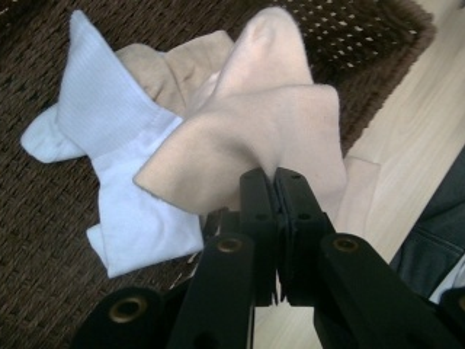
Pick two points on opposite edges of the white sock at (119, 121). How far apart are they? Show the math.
Physical span: about 19.4 cm
Opposite edges: (88, 20), (162, 260)
Apparent span = sqrt((162 - 88)^2 + (260 - 20)^2) = 251 px
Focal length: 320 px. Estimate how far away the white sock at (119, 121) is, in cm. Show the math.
Distance = focal length * physical span / apparent span = 320 * 19.4 / 251 = 24.7 cm
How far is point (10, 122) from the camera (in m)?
0.256
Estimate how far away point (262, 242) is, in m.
0.080
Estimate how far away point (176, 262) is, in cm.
27.8
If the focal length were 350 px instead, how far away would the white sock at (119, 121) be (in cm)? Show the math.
Distance = focal length * physical span / apparent span = 350 * 19.4 / 251 = 27.1 cm
